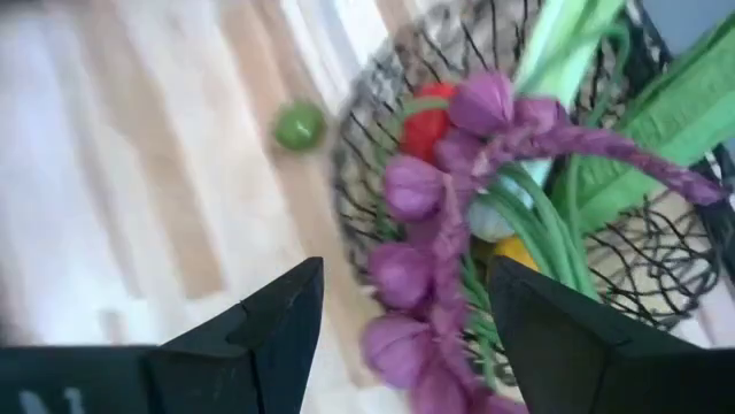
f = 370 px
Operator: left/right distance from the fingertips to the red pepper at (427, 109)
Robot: Right 3.8 centimeters.
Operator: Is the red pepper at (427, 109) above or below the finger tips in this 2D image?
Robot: Above.
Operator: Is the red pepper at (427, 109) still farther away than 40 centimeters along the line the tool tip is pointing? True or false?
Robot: False.
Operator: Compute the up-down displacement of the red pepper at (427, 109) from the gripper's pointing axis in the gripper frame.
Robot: Up 2.4 centimeters.
